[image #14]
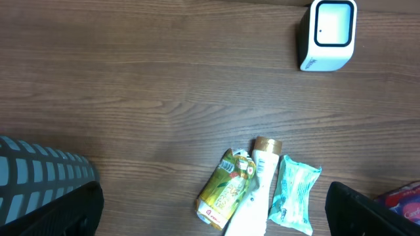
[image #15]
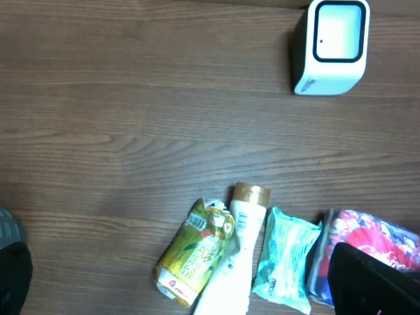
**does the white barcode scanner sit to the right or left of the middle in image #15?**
Right

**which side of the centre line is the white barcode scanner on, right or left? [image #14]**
Right

